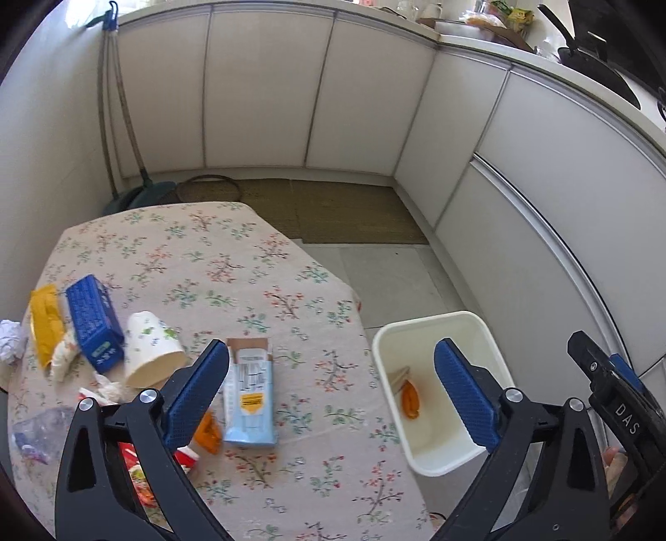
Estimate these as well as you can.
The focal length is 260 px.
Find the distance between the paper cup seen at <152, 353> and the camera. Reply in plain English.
Looking through the camera, the paper cup seen at <152, 353> is about 8.5 in away.
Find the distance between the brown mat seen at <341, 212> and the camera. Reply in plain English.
Looking through the camera, the brown mat seen at <341, 212> is about 37.7 in away.
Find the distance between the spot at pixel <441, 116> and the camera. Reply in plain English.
Looking through the camera, the spot at pixel <441, 116> is about 28.4 in away.
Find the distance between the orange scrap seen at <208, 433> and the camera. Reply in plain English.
Looking through the camera, the orange scrap seen at <208, 433> is about 7.7 in away.
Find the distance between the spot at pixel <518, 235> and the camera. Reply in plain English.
Looking through the camera, the spot at pixel <518, 235> is about 20.1 in away.
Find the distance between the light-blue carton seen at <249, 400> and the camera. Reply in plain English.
Looking through the camera, the light-blue carton seen at <249, 400> is about 9.0 in away.
